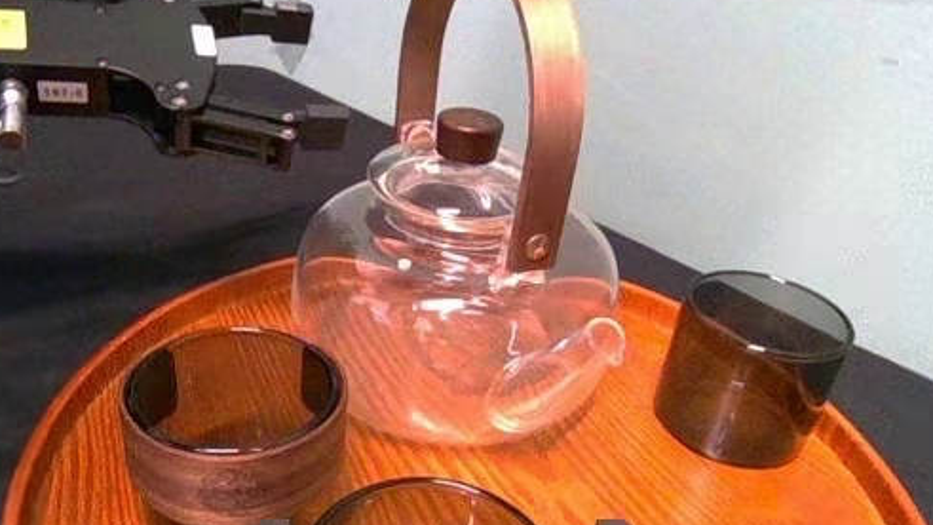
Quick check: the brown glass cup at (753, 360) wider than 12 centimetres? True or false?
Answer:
False.
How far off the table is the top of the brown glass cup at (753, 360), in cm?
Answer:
6 centimetres.
